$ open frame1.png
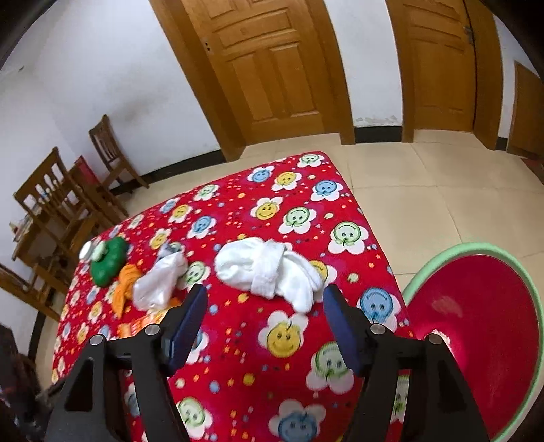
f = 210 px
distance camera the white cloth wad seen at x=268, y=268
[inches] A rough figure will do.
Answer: 6
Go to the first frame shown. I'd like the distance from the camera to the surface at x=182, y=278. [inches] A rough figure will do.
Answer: 8
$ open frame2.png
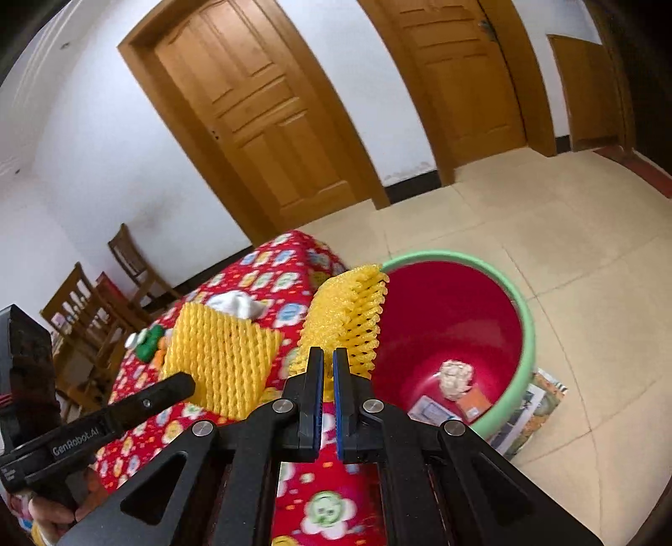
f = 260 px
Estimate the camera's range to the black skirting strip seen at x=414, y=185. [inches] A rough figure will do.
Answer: 56
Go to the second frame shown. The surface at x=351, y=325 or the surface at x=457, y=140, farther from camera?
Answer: surface at x=457, y=140
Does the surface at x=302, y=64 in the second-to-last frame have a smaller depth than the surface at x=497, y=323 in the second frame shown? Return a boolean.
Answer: False
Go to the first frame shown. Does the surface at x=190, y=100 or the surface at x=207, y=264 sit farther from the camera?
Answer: surface at x=190, y=100
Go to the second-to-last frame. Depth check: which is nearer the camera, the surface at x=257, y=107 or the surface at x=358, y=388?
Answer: surface at x=358, y=388
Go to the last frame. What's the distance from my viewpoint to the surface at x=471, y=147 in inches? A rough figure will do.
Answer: 55
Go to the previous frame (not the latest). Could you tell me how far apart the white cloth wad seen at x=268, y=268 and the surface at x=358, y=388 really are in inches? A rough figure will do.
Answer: 4
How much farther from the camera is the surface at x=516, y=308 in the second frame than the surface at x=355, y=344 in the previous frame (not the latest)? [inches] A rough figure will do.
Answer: 5
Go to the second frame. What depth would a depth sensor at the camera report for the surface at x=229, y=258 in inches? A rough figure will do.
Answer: 75
